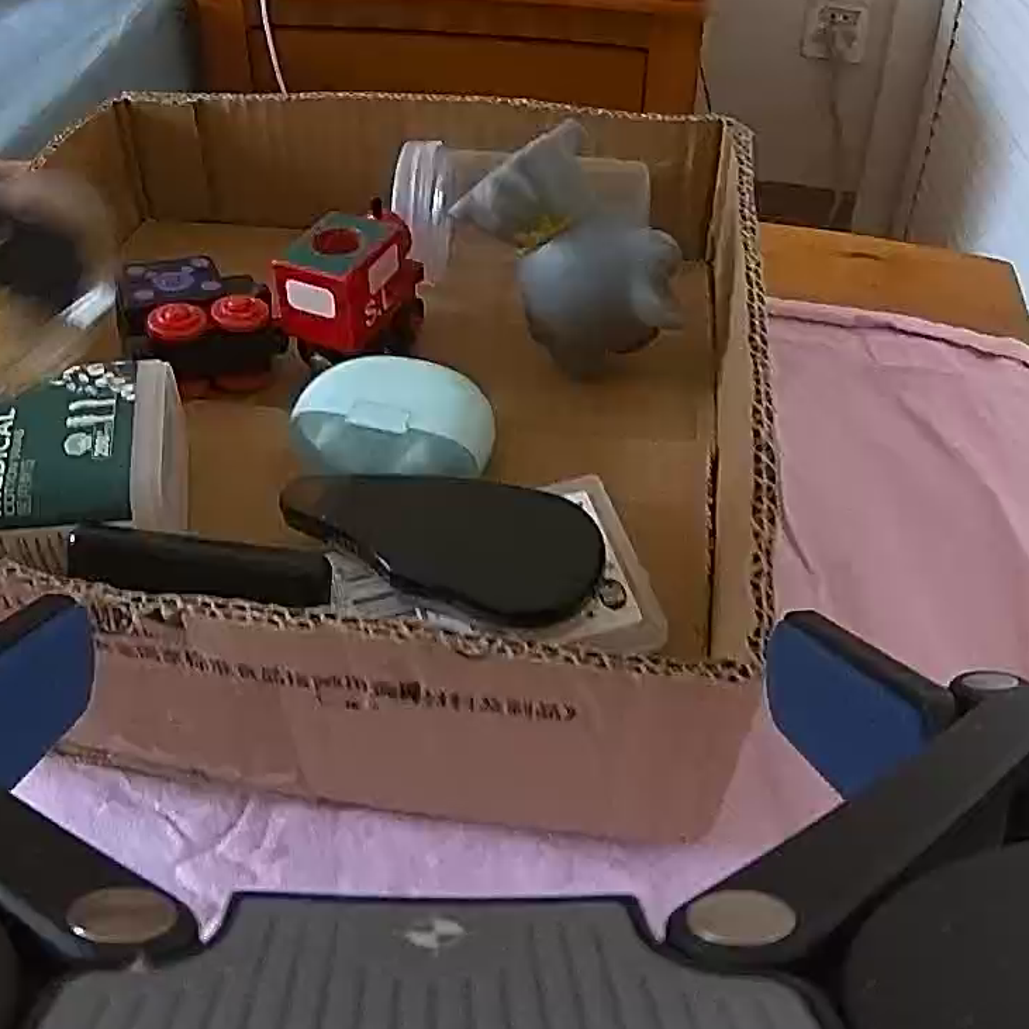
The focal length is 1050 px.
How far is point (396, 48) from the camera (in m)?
0.913
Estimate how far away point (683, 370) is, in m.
0.343
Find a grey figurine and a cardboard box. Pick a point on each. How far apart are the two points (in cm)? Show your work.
Grey figurine: at (597, 283), depth ≈ 30.8 cm
Cardboard box: at (300, 703), depth ≈ 20.8 cm
Gap in the image plane ≈ 12.1 cm
Depth gap = 30.8 - 20.8 = 10.0 cm
Straight-line distance = √(gap in the image plane² + depth gap²) = √(12.1² + 10.0²) = 15.7 cm
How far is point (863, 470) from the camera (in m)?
0.324
